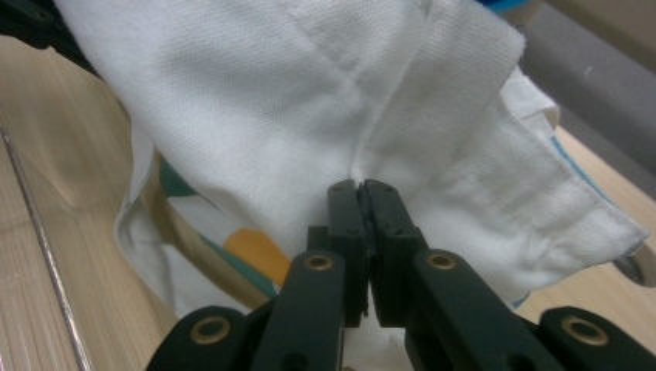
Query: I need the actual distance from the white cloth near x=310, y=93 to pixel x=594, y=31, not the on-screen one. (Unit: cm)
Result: 146.3 cm
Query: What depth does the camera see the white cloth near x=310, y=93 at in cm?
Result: 11.2 cm
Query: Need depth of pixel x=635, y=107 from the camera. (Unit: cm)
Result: 147.2 cm
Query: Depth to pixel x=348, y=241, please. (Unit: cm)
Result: 7.8 cm
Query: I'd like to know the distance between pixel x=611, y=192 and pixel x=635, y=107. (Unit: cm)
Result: 162.9 cm
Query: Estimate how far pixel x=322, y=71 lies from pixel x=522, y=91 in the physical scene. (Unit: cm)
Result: 12.6 cm
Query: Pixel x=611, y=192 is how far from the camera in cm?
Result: 31.2 cm
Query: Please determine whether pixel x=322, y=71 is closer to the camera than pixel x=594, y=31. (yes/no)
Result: yes
